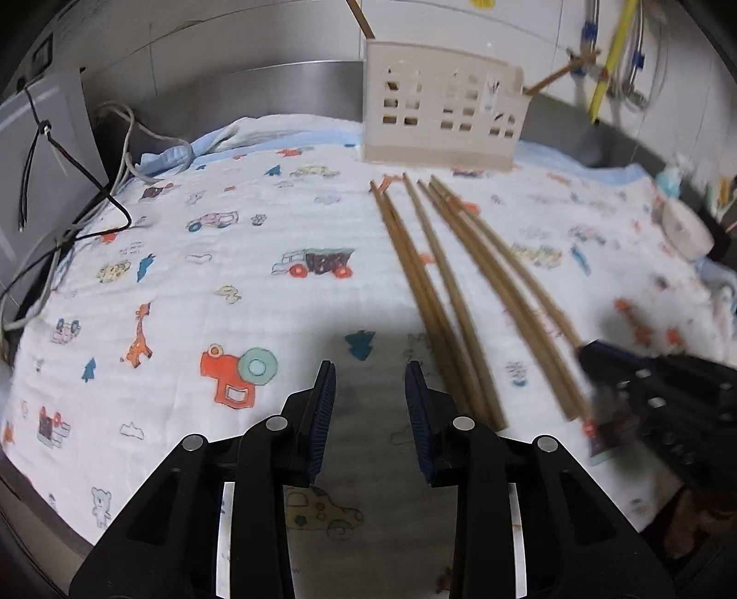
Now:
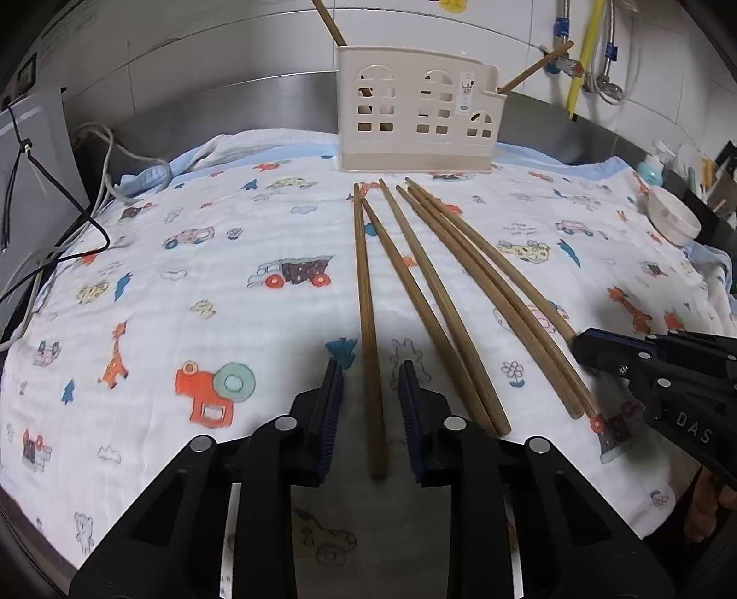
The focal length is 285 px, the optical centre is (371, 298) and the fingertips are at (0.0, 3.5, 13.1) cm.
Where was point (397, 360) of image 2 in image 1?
[411, 354]
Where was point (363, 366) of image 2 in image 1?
[378, 358]
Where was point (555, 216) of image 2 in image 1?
[570, 222]
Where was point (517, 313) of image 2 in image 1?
[525, 317]
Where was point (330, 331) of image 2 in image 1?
[349, 323]
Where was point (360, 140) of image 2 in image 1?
[385, 133]
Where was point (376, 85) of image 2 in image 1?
[402, 80]
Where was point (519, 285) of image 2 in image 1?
[530, 290]
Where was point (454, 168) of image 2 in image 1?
[475, 166]
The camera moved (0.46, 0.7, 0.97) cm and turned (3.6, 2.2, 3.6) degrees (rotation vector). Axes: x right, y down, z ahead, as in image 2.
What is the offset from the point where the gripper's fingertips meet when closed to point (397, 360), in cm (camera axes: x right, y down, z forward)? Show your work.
Match in image 1: (411, 354)
Lens distortion: small
With the camera's turn undone = (411, 354) rotated by (-3.6, -2.2, -3.6) degrees = (404, 370)
Parallax in y = 370 − 360 = 10 px
Pixels from centre = 370 − 298 = 72 px
Depth = (focal length × move down − pixels from centre × move ahead) ÷ parallax = (285 × 0.7 − 72 × 0.97) ÷ 10 = (199.5 − 69.84) ÷ 10 = 129.66 ÷ 10 = 13.0 cm
Right of the camera = (x − centre x) × depth ÷ focal length = (397 − 371) × 13.0 ÷ 285 = 1.2 cm
Down from the camera = (y − centre y) × depth ÷ focal length = (360 − 298) × 13.0 ÷ 285 = 2.8 cm
From the fingertips = (right, down, depth) − fingertips = (1.2, 2.8, 13.0) − (0.0, 3.5, 13.1) = (1.2, -0.7, -0.1) cm
Would closing now pinch that exact spot? yes
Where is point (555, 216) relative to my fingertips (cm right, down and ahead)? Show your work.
Match in image 1: (570, 222)
Lens distortion: too large to triangulate
Depth by eye ≈ 24.7 cm
Right of the camera ≈ 19.5 cm
Down from the camera ≈ -8.6 cm
From the fingertips = (right, down, depth) − fingertips = (19.5, -8.6, 24.7) − (0.0, 3.5, 13.1) = (19.5, -12.1, 11.6) cm
Would closing now pinch that exact spot? no
